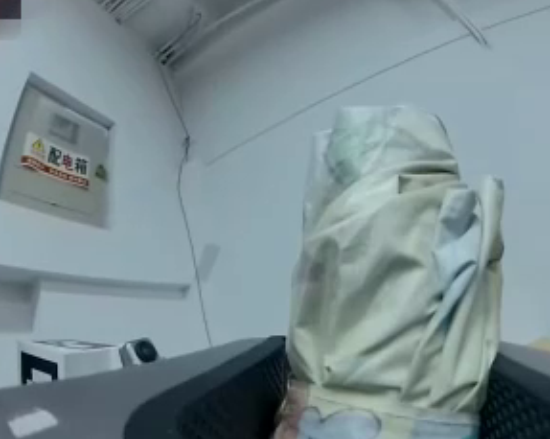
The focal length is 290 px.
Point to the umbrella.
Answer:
(393, 369)

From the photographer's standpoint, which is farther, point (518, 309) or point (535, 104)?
point (535, 104)

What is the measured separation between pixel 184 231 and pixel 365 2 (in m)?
1.663

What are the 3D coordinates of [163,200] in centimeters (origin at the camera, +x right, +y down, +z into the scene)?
(-54.7, -8.8, 145.9)

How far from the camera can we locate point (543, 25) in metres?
0.872

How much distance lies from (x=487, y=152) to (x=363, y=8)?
3.879 ft

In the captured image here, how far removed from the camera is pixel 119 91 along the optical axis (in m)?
1.469

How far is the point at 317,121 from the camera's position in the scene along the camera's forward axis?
1369 mm

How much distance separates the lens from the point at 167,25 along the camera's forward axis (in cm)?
172.8

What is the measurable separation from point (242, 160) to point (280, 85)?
0.469 m

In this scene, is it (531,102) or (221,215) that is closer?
(531,102)

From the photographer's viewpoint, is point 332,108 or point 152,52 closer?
point 332,108

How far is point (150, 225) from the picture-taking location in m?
1.337

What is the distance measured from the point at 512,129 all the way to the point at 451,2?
32.98 inches

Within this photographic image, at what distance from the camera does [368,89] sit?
50.19 inches

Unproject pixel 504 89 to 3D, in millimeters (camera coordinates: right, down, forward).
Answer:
(996, -594, 936)

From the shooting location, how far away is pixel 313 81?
1.440m

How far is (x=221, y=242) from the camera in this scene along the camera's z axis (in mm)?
1468
